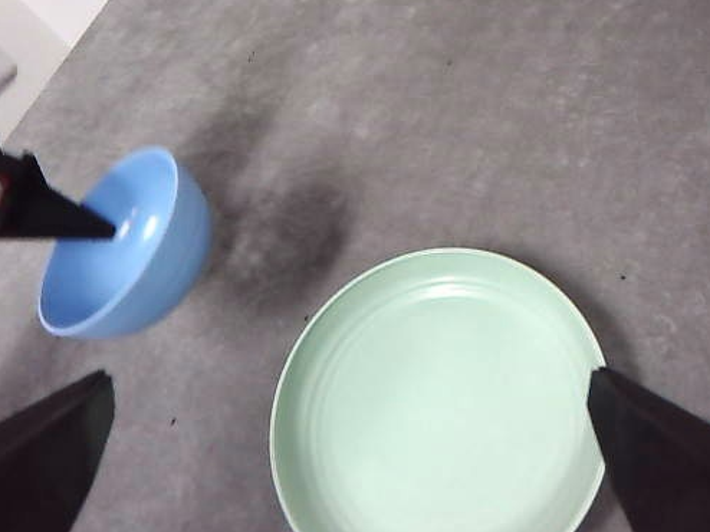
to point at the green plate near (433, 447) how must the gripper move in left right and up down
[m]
Right by 0.047 m, then down by 0.178 m
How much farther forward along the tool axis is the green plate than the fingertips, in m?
Around 0.200 m
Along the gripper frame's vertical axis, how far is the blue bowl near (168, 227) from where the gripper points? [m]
Down by 0.059 m
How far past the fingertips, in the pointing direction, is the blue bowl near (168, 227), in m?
Around 0.242 m
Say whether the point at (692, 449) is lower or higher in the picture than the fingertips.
Lower
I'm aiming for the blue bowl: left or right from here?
Left
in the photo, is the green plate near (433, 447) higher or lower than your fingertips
Lower
